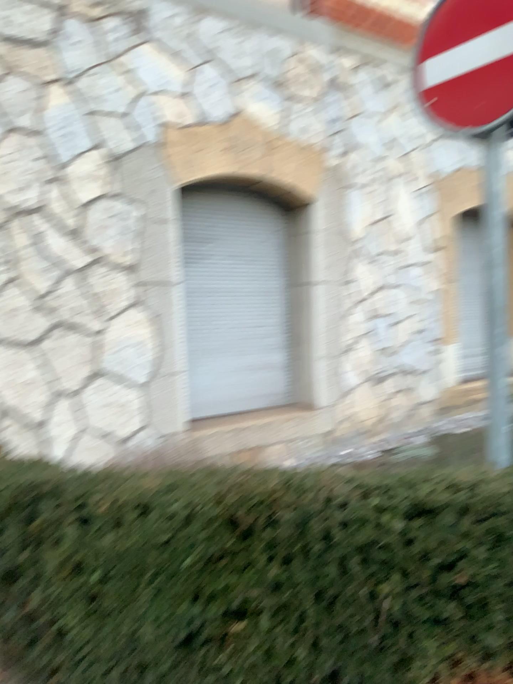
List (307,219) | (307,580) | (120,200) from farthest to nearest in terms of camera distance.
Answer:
(307,219) > (120,200) > (307,580)

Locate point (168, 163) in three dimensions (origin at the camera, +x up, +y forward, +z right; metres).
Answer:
(1.28, 4.22, -0.65)

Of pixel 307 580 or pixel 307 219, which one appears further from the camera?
pixel 307 219

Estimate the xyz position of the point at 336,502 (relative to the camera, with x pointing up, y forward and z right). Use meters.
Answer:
(-0.52, 1.76, 0.25)

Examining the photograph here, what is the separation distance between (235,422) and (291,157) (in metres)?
2.34

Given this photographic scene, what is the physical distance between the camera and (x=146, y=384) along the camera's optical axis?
4180 mm

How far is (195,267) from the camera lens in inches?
186

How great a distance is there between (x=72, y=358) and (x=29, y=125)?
1498mm

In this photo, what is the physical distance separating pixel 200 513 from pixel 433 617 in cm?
76

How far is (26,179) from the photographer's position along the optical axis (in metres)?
3.55

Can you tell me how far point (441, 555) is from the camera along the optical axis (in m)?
1.69

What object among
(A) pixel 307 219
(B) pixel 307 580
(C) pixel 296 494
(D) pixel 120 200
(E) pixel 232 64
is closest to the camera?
(B) pixel 307 580

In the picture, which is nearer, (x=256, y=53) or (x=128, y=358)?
(x=128, y=358)

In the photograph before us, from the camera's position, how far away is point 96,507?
1803 mm

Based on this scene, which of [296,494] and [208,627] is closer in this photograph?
[208,627]

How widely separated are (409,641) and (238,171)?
369 centimetres

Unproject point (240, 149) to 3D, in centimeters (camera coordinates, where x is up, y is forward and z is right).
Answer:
(150, 458, -12)

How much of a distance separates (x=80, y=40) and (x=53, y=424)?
255 centimetres

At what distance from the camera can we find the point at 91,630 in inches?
66.3

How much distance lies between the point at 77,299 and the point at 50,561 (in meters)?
2.26

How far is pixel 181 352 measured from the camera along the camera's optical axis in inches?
183

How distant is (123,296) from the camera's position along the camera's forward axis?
3.95 metres

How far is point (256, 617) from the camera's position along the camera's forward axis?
158 centimetres
